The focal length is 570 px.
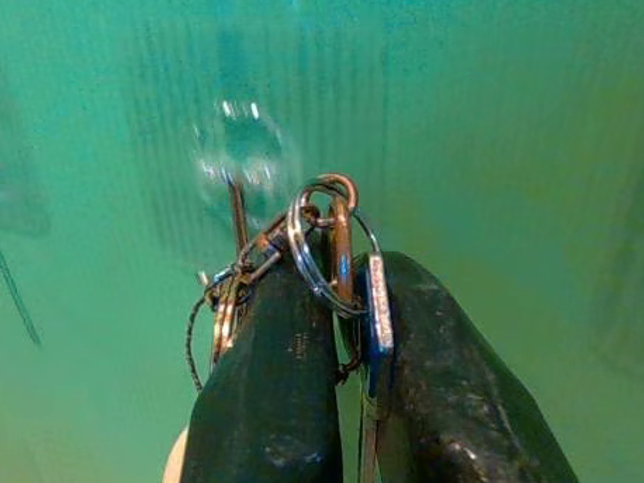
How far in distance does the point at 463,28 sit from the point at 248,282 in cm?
5.2

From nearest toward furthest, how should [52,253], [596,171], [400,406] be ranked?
[400,406] → [596,171] → [52,253]

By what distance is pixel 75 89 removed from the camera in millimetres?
123

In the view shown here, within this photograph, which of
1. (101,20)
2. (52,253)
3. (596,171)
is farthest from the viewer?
(52,253)

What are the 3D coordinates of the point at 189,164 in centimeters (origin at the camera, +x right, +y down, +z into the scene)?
(-2.9, -1.6, 12.1)

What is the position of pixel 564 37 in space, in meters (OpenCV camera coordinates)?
(0.034, -0.029, 0.082)

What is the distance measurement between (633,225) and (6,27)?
130 millimetres

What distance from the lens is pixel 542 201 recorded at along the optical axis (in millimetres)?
96

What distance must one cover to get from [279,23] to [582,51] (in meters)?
0.048

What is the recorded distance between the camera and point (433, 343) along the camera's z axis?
2.88 inches

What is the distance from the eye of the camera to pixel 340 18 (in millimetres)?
93

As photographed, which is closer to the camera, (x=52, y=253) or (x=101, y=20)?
(x=101, y=20)

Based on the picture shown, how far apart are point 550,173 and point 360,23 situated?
39mm

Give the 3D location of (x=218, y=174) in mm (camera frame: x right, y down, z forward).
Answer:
(-22, -14, 119)

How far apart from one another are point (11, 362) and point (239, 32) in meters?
0.158

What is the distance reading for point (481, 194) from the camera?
99 mm

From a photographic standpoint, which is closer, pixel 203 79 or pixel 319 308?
pixel 319 308

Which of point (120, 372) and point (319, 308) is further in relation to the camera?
point (120, 372)

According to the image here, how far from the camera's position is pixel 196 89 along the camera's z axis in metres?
0.110

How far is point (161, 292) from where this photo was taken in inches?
5.67

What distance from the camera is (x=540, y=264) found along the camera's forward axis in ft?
0.331

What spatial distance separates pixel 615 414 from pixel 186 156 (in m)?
0.099

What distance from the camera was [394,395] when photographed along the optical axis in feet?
0.239
